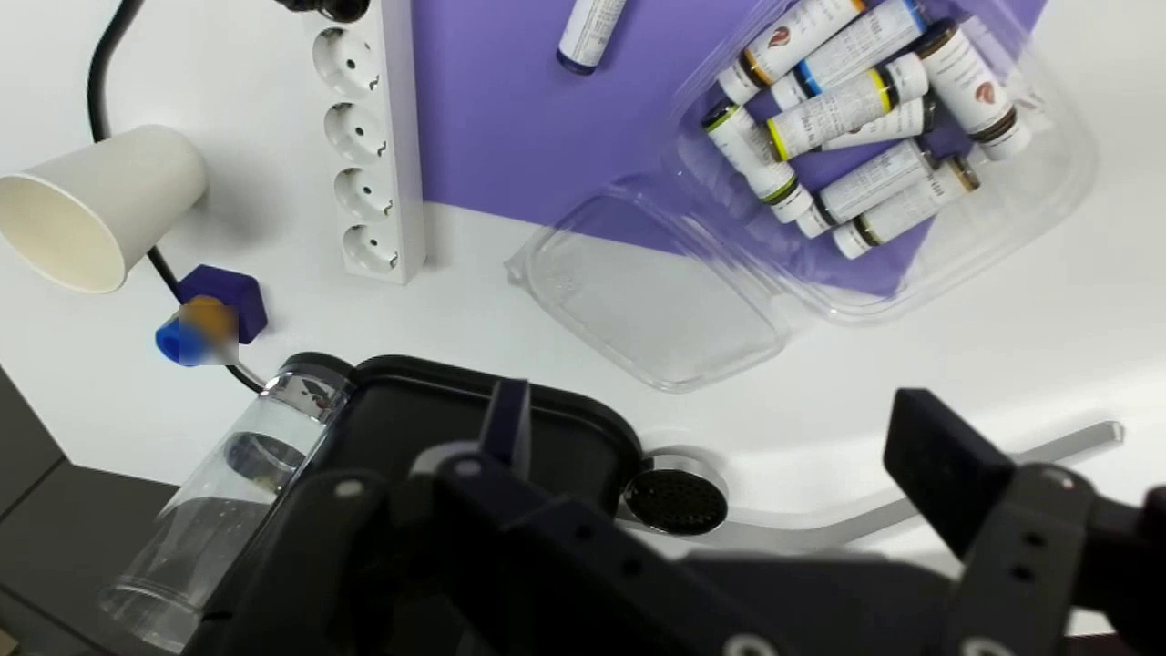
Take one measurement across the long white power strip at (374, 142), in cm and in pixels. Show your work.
Physical size: about 5.9 cm
Edges: (322, 146), (418, 140)
Size in pixels = sqrt((418 - 322)^2 + (146 - 140)^2) = 96 px
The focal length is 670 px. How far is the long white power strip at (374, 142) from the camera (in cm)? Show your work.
Distance from the camera = focal length * physical size / size in pixels = 670 * 5.9 / 96 = 41.2 cm
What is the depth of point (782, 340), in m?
0.492
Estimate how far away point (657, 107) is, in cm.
39.9
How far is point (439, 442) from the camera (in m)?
0.553
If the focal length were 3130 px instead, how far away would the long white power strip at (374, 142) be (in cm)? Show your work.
Distance from the camera = focal length * physical size / size in pixels = 3130 * 5.9 / 96 = 192.4 cm
